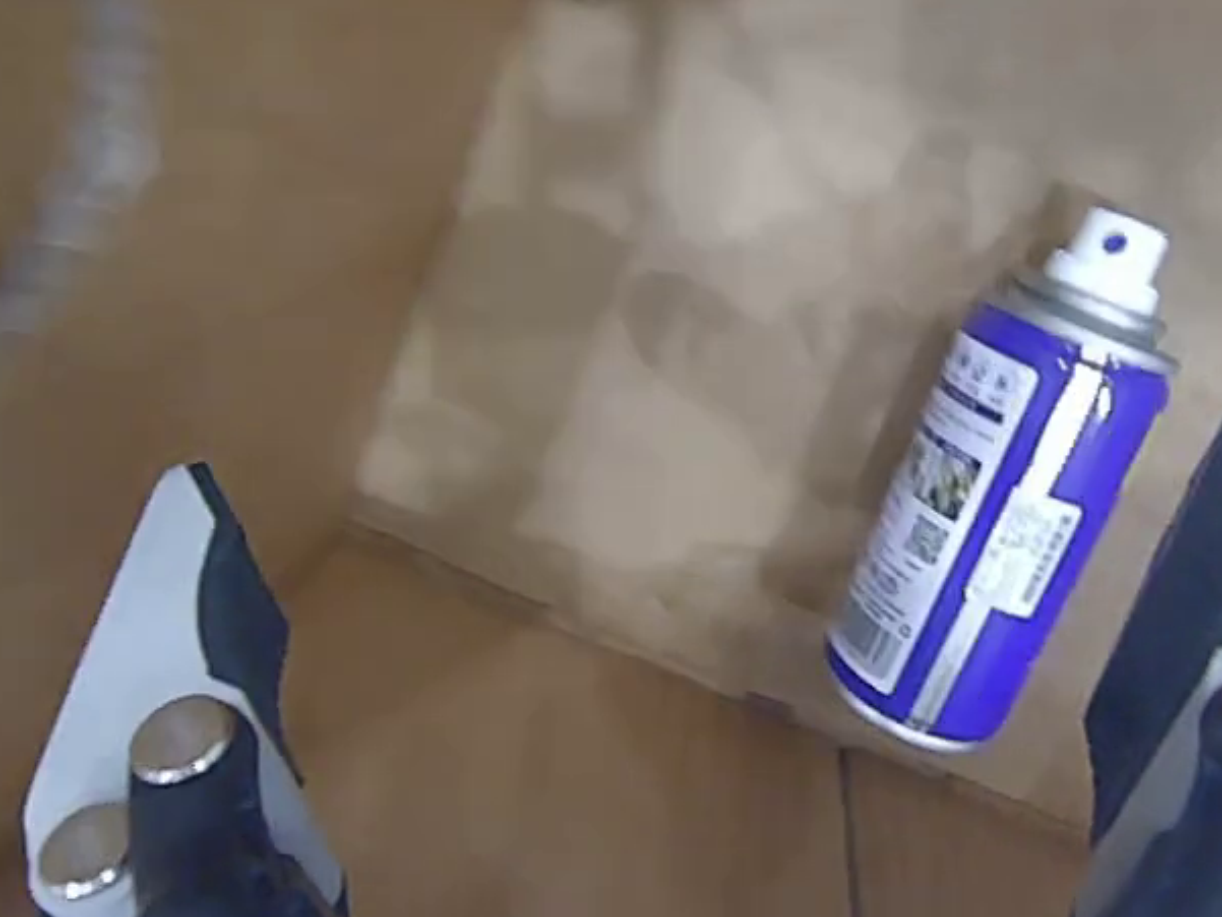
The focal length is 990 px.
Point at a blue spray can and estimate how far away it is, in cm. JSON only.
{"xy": [1009, 497], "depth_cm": 19.2}
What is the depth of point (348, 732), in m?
0.196
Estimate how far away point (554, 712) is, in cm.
22.3
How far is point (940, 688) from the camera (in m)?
0.201
